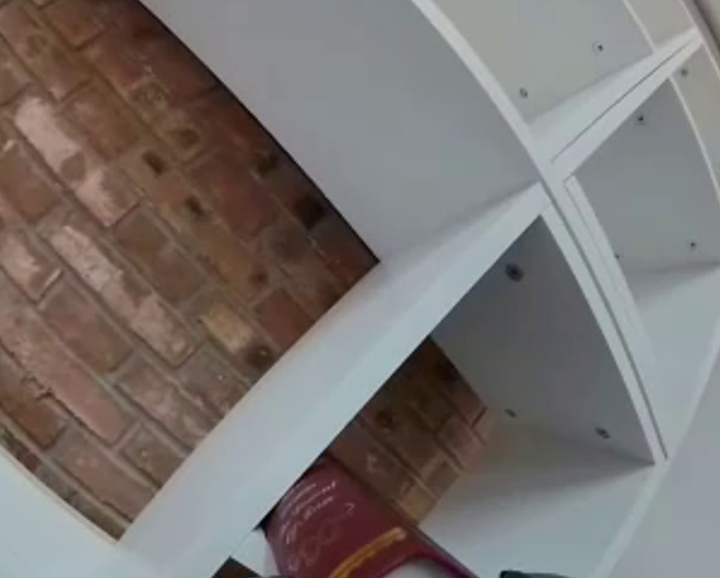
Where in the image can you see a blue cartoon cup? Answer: not in view
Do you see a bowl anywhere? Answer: no
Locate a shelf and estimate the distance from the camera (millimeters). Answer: <352, 109>, 287 mm
